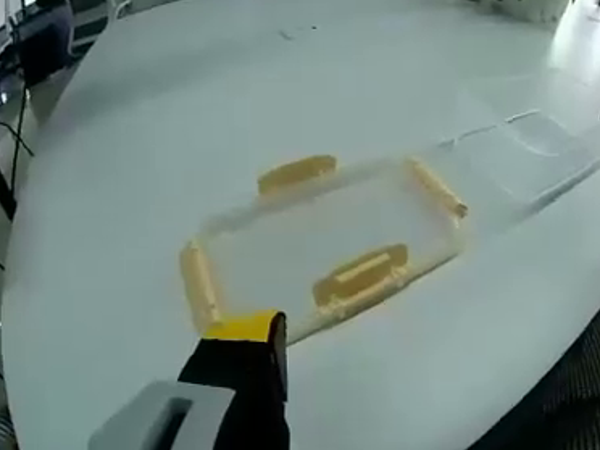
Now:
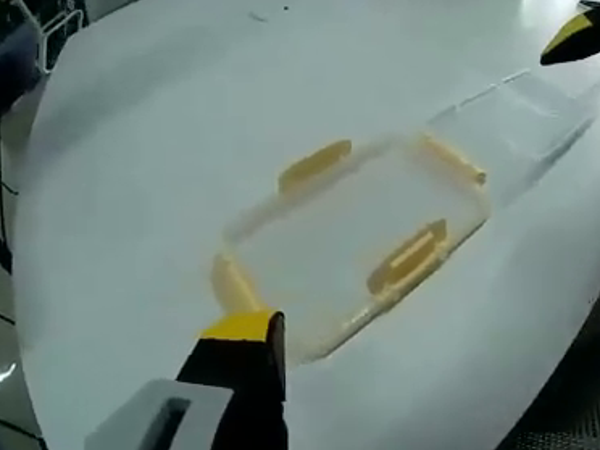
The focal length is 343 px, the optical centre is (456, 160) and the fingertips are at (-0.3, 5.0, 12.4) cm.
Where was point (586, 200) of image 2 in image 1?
[574, 249]
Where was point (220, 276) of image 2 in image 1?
[187, 263]
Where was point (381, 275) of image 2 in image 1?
[327, 286]
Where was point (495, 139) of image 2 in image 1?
[487, 174]
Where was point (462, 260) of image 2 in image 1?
[422, 289]
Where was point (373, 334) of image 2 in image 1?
[316, 347]
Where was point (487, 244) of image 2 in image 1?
[454, 277]
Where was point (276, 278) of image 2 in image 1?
[238, 273]
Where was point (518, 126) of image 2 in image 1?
[514, 164]
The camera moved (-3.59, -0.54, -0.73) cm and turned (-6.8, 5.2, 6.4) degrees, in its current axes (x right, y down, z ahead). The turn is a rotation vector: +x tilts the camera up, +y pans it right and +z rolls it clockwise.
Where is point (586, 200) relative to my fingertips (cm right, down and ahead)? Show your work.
Same point in image 1: (574, 249)
Lens distortion: small
With the camera's turn undone = (574, 249) rotated by (6.8, -5.2, -6.4) degrees = (545, 194)
Parallax in x = 545 - 586 = -41 px
Pixels from centre = 545 - 456 = 89 px
Depth = (focal length × move right - pixels from centre × move ahead) / parallax = (343 × (-3.59) - 89 × (-0.73)) / (-41) = (-1231.37 - (-64.97)) / (-41) = -1166.4 / (-41) = 28.4 cm
Right of the camera ≈ 11.3 cm
Down from the camera ≈ 3.6 cm
From the fingertips = (right, down, depth) - fingertips = (11.3, 3.6, 28.4) - (-0.3, 5.0, 12.4) = (11.6, -1.4, 16.0) cm
Between the fingers? no
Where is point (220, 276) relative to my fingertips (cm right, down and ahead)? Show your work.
Same point in image 1: (187, 263)
Lens distortion: too large to triangulate
Estimated depth ≈ 17.0 cm
Right of the camera ≈ -15.0 cm
Down from the camera ≈ 7.4 cm
From the fingertips = (right, down, depth) - fingertips = (-15.0, 7.4, 17.0) - (-0.3, 5.0, 12.4) = (-14.7, 2.4, 4.6) cm
Between the fingers? no
